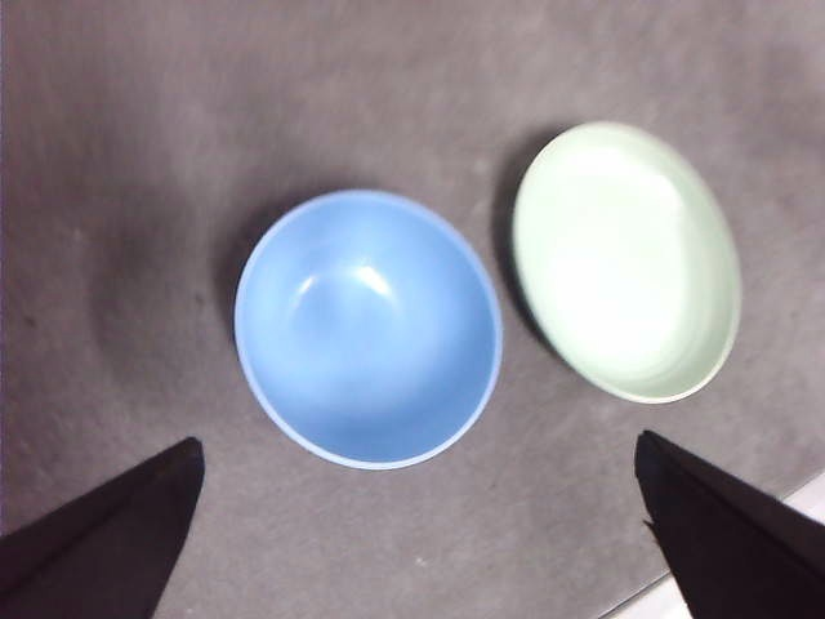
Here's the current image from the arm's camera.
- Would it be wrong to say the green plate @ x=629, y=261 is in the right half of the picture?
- No
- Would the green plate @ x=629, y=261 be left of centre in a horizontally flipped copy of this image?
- Yes
